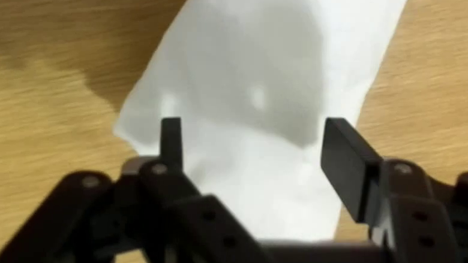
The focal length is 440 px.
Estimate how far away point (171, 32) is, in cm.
18.1
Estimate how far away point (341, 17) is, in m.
0.18
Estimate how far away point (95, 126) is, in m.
0.22
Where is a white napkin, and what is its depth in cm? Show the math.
Location: (265, 63)
Endpoints: (184, 6), (378, 68)
Apparent size = √((378 − 184)² + (68 − 6)²) = 204 px
Actual size ≈ 8.9 cm
Depth = focal length × actual size / apparent size = 440 × 8.9 / 204 = 19.2 cm
